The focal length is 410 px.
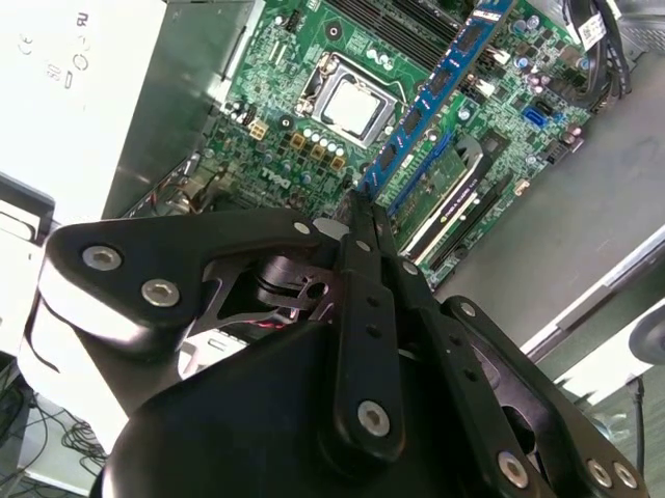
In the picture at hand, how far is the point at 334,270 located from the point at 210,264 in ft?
0.13

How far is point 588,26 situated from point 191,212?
0.916 feet

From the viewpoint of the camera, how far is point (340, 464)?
0.199 feet

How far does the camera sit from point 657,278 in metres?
0.19

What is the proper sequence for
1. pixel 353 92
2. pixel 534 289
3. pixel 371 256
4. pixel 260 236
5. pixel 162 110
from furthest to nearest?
pixel 353 92, pixel 534 289, pixel 162 110, pixel 371 256, pixel 260 236

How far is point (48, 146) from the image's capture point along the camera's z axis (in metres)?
0.20

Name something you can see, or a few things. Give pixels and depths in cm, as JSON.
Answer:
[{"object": "held memory stick", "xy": [431, 99], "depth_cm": 16.4}]

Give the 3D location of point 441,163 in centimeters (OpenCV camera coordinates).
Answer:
(8.0, -6.1, 30.0)

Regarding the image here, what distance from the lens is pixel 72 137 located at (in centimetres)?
19.3

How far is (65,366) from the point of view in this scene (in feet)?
0.24

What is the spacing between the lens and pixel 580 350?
0.22m

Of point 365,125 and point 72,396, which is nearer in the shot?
point 72,396

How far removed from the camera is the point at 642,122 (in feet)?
0.85

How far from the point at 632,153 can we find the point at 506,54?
10.1cm

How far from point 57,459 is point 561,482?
270.4cm

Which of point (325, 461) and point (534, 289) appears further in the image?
point (534, 289)

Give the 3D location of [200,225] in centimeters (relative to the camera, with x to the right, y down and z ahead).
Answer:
(-3.0, -0.5, 9.4)

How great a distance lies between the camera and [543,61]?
11.25 inches
